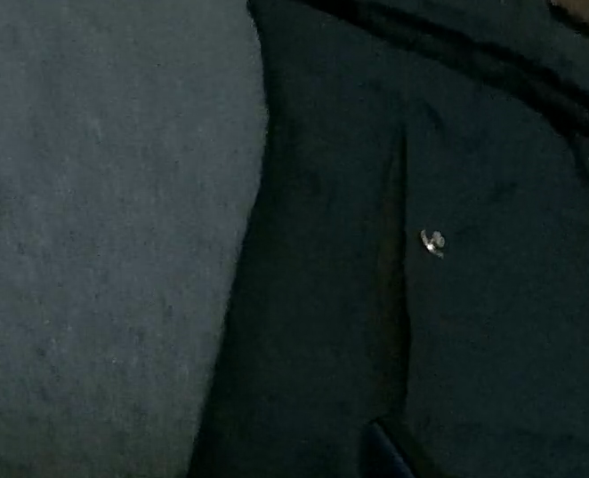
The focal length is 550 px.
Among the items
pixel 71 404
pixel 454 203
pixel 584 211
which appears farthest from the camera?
pixel 584 211

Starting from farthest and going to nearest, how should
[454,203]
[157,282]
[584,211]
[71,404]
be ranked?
1. [584,211]
2. [454,203]
3. [157,282]
4. [71,404]

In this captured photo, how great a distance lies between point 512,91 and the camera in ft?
1.21

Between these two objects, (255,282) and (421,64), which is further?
(421,64)

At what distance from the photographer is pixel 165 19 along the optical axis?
11.94 inches

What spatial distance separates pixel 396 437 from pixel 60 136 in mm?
184

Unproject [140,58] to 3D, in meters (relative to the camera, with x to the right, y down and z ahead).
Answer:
(-0.078, -0.097, 0.270)

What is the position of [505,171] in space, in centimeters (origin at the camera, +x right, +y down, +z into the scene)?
(12.3, -3.8, 29.8)

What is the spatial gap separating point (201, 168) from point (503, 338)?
147mm

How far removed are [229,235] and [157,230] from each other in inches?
1.13

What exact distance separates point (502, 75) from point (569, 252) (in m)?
0.15

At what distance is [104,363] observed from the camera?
0.16 meters

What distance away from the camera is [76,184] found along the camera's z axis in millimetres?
204

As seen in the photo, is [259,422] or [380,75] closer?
[259,422]

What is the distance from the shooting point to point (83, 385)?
0.16 metres

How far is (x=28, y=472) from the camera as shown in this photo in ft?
0.43

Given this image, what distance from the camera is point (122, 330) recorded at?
0.570 feet

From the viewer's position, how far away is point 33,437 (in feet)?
0.46

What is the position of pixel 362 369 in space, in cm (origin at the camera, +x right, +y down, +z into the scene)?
(2.4, 4.3, 18.2)

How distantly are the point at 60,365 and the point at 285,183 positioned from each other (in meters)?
0.12

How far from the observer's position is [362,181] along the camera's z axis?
23.8 centimetres

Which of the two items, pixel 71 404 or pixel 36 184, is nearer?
pixel 71 404

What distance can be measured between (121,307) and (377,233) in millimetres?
106
